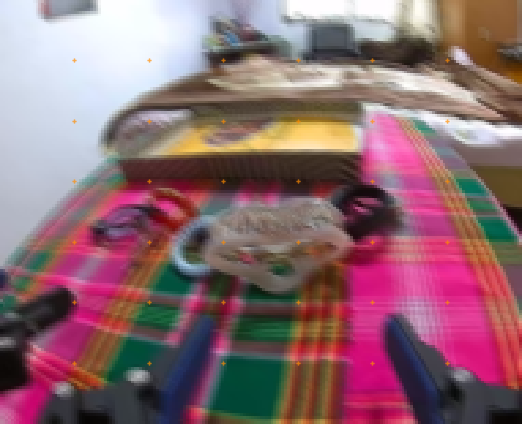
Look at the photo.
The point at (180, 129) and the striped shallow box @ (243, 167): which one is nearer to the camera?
the striped shallow box @ (243, 167)
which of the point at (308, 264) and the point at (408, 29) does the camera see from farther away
the point at (408, 29)
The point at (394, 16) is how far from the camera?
approx. 2080 mm
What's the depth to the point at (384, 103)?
approx. 777 mm
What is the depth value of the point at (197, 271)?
approx. 199 mm
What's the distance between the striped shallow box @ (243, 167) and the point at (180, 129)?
approx. 261 mm
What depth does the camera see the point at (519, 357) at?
approx. 97 mm
